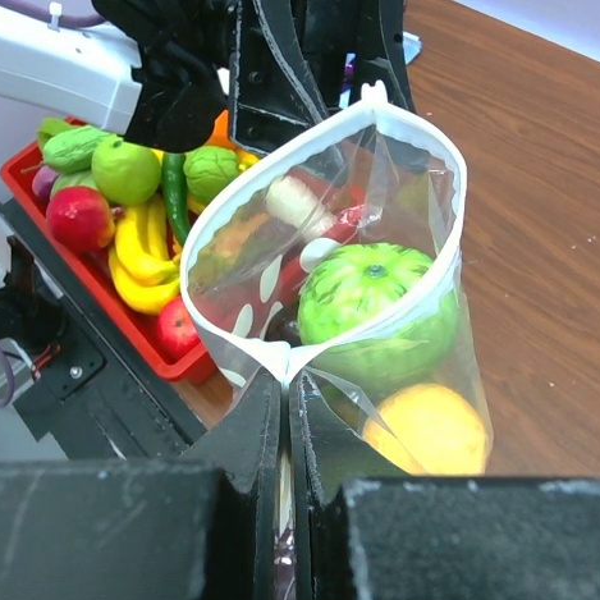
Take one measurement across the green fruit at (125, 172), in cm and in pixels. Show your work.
Actual size ~ 7.6 cm
Edge pixels: (92, 160), (158, 185)
Size in the image = sqrt((158 - 92)**2 + (185 - 160)**2) = 71 px
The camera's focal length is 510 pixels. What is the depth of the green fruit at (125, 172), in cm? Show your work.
Distance = focal length * actual size / size in the image = 510 * 7.6 / 71 = 54.6 cm
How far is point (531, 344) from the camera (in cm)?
52.0
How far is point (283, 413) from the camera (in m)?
0.112
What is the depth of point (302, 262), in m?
0.232
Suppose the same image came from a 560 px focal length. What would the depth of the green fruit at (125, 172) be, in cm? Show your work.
Distance = focal length * actual size / size in the image = 560 * 7.6 / 71 = 59.9 cm
